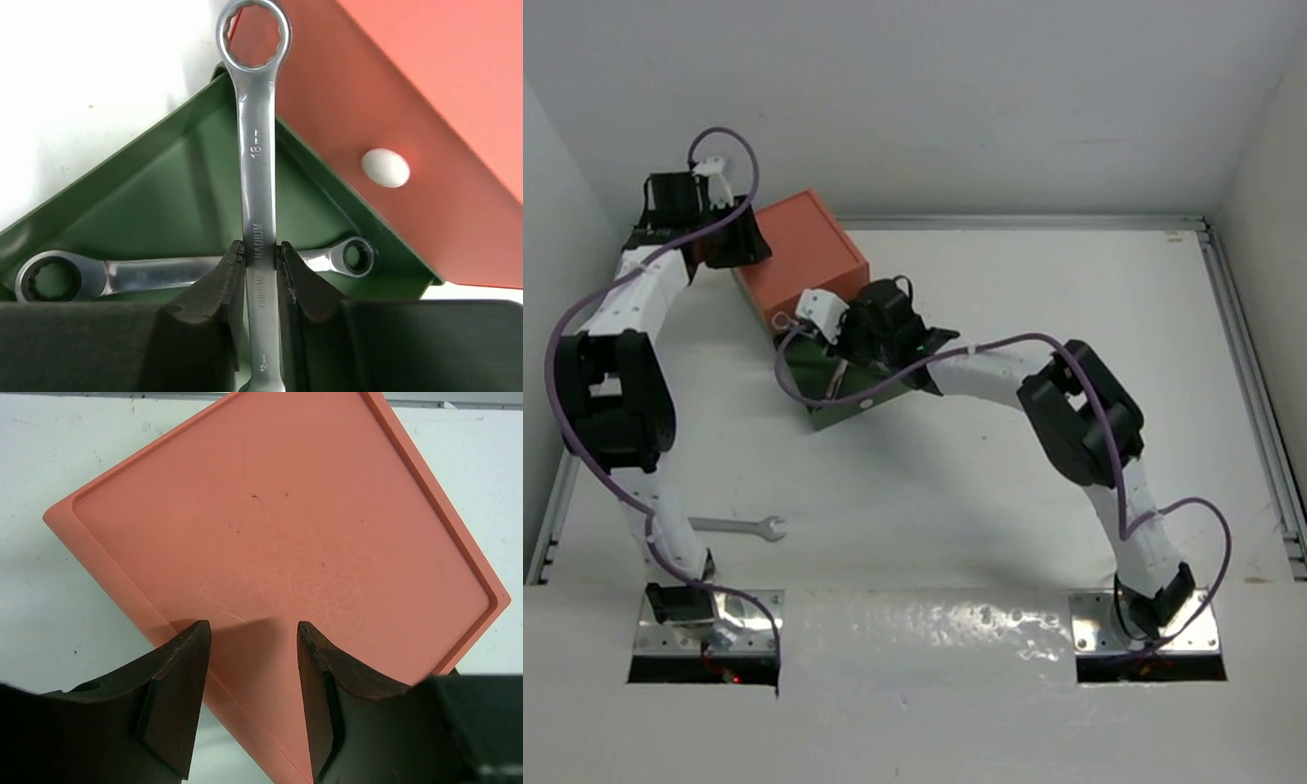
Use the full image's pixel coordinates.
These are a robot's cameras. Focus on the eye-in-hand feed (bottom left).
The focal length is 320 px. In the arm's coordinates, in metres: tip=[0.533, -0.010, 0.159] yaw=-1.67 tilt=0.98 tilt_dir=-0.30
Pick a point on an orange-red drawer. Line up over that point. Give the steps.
Orange-red drawer: at (286, 539)
Spot straight below the gripper: (246, 626)
Gap right in the picture ≈ 0.022 m
Gap up in the picture ≈ 0.045 m
Picture right, in the arm's axes = (cos(yaw), sin(yaw)) = (cos(-1.67), sin(-1.67)) = (-0.099, -0.995)
Picture up, in the arm's axes = (-sin(yaw), cos(yaw)) = (0.995, -0.099)
Move = gap right · picture right + gap up · picture up = 0.022 · (-0.099, -0.995) + 0.045 · (0.995, -0.099) = (0.043, -0.026) m
Target = tip + move = (0.533, -0.010) + (0.043, -0.026) = (0.576, -0.036) m
Length of the move = √(0.043² + (-0.026)²) = 0.050 m
Lined up already (within 0.02 m)? 0.050 ≥ 0.02, so no
